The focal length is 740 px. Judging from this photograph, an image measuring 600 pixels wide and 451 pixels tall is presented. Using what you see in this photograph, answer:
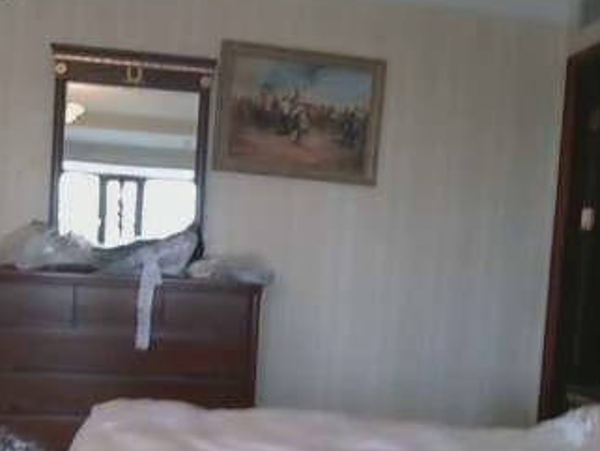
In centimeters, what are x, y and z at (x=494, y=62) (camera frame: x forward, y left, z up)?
(389.6, -98.4, 81.4)

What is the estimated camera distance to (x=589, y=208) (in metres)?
3.796

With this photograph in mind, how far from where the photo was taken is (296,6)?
3709 millimetres

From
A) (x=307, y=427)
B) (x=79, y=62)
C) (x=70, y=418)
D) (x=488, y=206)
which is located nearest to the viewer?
(x=307, y=427)

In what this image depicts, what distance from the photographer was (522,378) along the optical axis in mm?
3851

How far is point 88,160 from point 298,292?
1180 mm

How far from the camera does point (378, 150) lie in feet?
12.308

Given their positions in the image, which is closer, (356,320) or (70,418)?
(70,418)

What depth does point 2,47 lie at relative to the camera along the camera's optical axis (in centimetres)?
343.3

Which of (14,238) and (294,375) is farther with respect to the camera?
(294,375)

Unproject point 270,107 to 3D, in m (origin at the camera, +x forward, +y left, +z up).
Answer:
(3.646, 0.147, 0.559)

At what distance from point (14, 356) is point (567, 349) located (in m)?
2.657

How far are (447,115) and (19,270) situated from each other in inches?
86.85

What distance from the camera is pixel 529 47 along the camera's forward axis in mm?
3937

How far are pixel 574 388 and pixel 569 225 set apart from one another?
1369mm

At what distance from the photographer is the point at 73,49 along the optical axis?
342.0cm

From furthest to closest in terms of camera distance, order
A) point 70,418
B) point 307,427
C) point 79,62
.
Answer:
point 79,62, point 70,418, point 307,427

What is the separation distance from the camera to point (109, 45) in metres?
3.526

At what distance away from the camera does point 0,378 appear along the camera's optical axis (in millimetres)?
2878

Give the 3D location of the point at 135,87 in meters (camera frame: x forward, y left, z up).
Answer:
(3.490, 0.766, 0.635)

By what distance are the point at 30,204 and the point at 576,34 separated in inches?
111.38

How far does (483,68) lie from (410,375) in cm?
160.1
